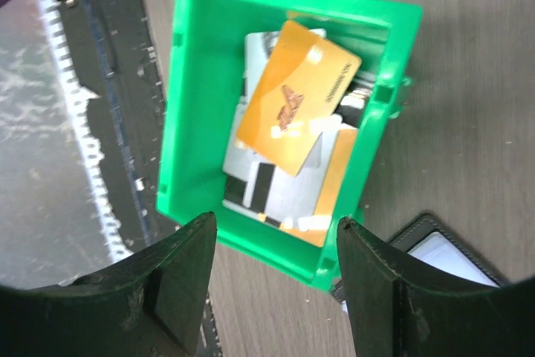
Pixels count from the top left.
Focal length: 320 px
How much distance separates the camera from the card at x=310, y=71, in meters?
About 0.197 meters
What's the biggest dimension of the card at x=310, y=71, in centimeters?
About 8.4 centimeters
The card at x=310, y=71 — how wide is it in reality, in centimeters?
About 5.1 centimeters
